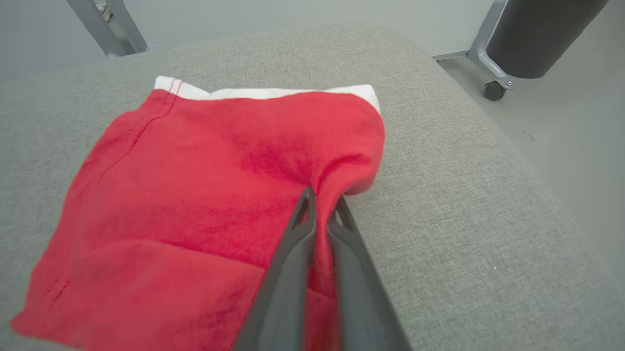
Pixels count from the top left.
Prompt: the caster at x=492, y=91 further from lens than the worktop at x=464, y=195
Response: Yes

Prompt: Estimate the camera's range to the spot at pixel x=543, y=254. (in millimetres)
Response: That's 146 mm.

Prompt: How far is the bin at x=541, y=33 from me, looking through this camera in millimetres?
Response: 684 mm from the camera.

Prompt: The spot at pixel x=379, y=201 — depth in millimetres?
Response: Roughly 168 mm from the viewpoint.

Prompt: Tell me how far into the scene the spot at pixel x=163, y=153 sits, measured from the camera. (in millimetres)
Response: Looks like 149 mm.

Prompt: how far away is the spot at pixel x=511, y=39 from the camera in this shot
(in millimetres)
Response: Its depth is about 732 mm.

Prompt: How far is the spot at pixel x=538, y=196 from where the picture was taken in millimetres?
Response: 170 mm from the camera.

